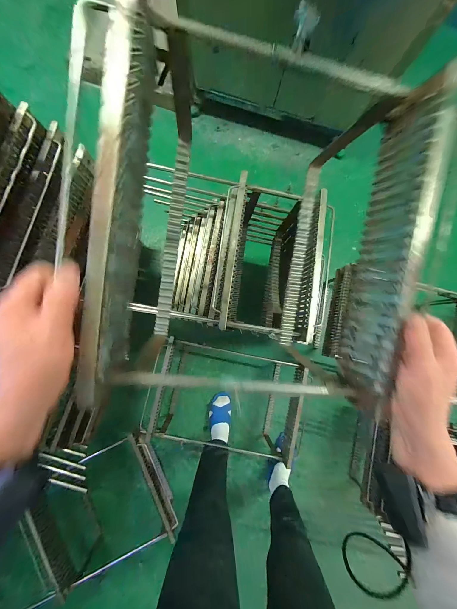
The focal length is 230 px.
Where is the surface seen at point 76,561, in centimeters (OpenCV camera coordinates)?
(-59.8, 101.1, 90.5)

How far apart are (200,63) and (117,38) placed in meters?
1.19

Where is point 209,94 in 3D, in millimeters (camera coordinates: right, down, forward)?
(-94, -1028, 1130)

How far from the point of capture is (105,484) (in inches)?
41.14

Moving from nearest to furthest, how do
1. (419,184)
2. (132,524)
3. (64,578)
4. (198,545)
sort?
(419,184), (198,545), (64,578), (132,524)

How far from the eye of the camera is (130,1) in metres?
0.21

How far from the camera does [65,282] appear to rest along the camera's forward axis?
21.2cm

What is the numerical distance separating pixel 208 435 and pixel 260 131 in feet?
5.34

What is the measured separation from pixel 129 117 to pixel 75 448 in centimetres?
102.0

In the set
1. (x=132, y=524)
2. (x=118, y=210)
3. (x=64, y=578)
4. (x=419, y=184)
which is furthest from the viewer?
(x=132, y=524)

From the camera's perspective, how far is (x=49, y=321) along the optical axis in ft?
0.67

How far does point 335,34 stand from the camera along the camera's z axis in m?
0.83

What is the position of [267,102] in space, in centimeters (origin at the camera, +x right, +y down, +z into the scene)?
(19.6, -100.7, 114.7)

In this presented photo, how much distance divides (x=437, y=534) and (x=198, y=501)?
0.57 meters

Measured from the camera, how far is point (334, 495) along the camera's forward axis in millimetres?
1151

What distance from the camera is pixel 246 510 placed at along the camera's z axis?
45.24 inches

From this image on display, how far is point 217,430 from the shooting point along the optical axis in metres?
1.05

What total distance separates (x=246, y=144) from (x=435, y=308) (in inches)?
54.29

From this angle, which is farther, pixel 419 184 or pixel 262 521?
pixel 262 521

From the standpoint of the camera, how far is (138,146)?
24.9cm

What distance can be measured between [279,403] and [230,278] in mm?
852

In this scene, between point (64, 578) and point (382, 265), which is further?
point (64, 578)
